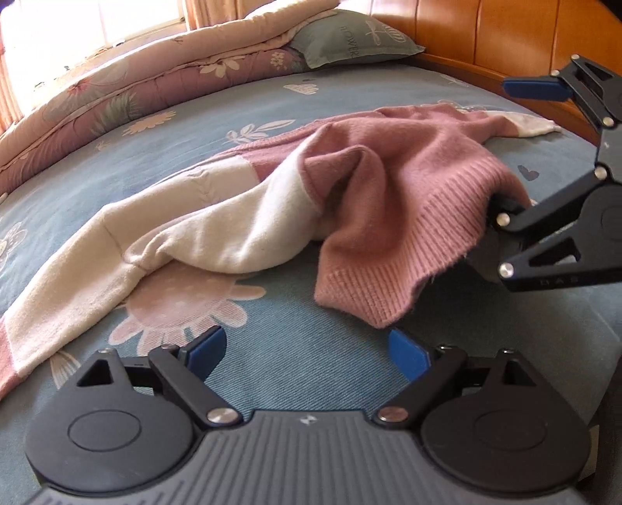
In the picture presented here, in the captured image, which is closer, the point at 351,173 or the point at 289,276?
the point at 351,173

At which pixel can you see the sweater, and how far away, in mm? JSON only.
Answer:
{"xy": [389, 186], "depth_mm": 171}

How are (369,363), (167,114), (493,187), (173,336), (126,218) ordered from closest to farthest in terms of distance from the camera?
(493,187)
(369,363)
(173,336)
(126,218)
(167,114)

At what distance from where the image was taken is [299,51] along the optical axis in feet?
2.462

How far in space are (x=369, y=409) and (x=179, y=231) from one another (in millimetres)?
197

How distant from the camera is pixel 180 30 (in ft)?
5.067

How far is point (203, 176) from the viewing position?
0.932 feet

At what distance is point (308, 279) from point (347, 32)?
86.5cm

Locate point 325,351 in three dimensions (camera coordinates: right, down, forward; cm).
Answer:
(1.1, 5.5, 17.2)

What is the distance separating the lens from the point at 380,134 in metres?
0.168

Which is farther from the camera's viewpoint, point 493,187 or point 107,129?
point 107,129

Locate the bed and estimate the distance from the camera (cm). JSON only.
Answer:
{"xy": [303, 350], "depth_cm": 17.4}

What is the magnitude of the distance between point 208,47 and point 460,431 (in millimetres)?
975

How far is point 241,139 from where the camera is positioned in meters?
0.414

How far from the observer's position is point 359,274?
169 millimetres

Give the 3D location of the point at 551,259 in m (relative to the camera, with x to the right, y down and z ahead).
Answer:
(0.111, -0.001, 0.098)

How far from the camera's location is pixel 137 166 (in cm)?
40.1

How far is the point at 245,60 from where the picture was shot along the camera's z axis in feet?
2.367

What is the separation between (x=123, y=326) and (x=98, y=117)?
0.781m
